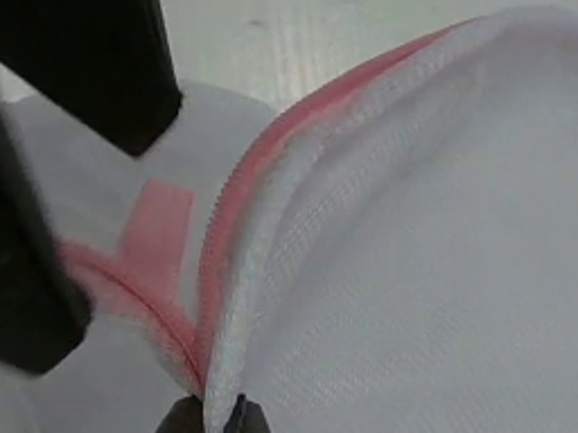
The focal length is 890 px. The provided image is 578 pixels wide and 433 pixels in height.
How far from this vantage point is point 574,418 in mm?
230

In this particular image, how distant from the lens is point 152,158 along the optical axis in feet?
1.10

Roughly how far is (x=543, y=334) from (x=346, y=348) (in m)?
0.06

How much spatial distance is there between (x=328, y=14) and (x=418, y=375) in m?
0.19

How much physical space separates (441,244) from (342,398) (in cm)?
4.5

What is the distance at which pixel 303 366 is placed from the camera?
0.20 m

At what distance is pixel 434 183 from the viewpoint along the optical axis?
214 mm

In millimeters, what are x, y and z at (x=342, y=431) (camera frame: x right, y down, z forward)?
(12, 50, 204)

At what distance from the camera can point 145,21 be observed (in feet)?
0.42

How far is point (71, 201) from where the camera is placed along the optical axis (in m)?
0.32

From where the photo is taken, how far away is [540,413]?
22.6cm

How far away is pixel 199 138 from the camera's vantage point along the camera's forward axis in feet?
1.11

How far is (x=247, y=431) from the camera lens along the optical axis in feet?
0.40

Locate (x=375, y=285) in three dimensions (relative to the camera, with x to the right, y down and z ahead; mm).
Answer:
(20, 16, 210)

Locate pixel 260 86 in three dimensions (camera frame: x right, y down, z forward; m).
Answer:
(-0.011, -0.050, 0.352)
